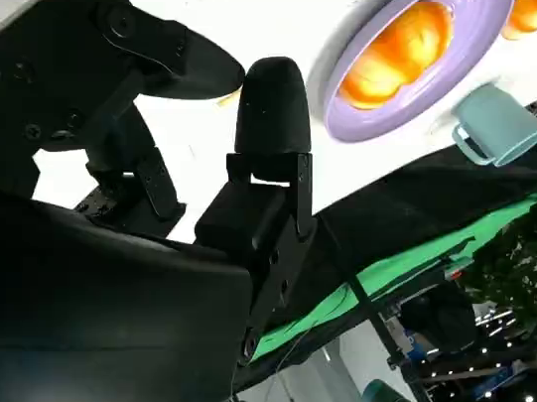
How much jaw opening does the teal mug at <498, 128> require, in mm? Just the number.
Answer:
116
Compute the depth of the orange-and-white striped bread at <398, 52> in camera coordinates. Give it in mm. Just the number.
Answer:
303
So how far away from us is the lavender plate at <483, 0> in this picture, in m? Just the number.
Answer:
0.344
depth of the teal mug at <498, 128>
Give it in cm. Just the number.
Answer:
50.5
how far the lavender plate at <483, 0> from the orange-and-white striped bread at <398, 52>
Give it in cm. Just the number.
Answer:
11.7
